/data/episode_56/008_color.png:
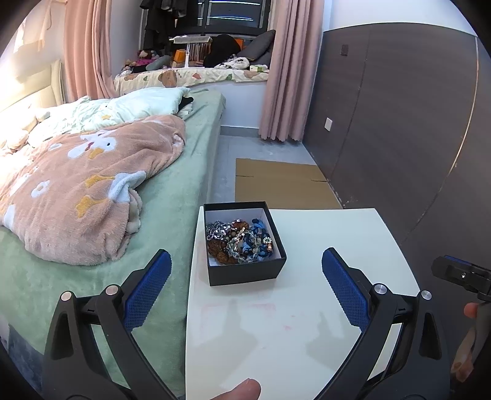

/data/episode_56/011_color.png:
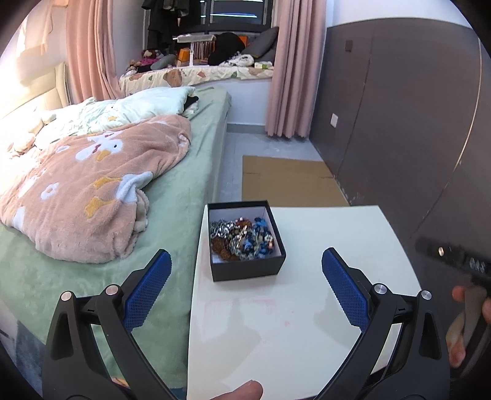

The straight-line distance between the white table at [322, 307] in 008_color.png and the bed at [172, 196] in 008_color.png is 36.6cm.
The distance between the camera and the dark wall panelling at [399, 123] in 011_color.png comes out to 61.8cm.
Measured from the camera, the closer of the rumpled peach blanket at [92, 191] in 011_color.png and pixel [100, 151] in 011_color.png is the rumpled peach blanket at [92, 191] in 011_color.png.
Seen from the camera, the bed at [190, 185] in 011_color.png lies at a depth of 45.5cm.
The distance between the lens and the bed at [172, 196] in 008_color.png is 39.9cm.
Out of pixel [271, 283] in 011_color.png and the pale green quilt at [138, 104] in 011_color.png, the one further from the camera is the pale green quilt at [138, 104] in 011_color.png.
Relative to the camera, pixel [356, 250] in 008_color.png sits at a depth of 32.6cm.
